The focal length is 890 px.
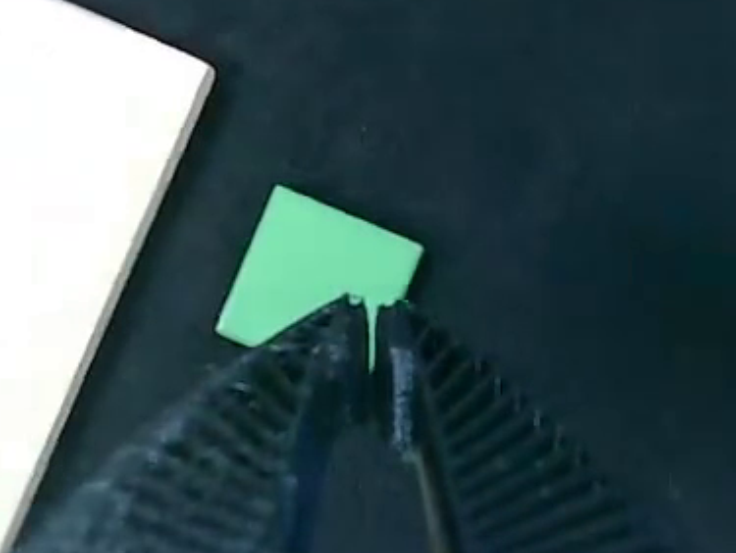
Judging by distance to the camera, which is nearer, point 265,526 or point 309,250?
point 265,526

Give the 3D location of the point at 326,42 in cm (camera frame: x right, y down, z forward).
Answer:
(-1.0, -5.4, 20.2)

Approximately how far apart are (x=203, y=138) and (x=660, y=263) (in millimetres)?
109

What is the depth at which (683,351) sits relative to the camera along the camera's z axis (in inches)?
8.09

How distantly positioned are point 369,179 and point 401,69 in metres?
0.026

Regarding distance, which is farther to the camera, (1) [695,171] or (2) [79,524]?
(1) [695,171]

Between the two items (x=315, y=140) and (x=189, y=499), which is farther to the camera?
(x=315, y=140)

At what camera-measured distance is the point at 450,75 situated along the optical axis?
20.2 centimetres

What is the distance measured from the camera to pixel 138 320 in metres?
0.206

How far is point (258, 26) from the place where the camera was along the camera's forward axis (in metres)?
0.201

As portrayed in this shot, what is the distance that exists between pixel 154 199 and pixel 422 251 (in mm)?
61

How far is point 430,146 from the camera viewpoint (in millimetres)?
203

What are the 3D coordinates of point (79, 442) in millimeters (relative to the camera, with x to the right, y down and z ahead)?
(-64, 37, 208)

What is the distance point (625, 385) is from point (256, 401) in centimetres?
12.1

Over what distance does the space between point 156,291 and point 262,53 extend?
0.059 m

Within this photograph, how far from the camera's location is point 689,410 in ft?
0.677

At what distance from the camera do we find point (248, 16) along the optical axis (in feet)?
0.660

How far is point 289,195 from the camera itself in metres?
0.197

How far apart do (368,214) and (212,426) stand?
0.104 meters

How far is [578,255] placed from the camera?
20.4 cm

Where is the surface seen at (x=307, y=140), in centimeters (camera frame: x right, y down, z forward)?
(-1.4, -3.1, 20.3)
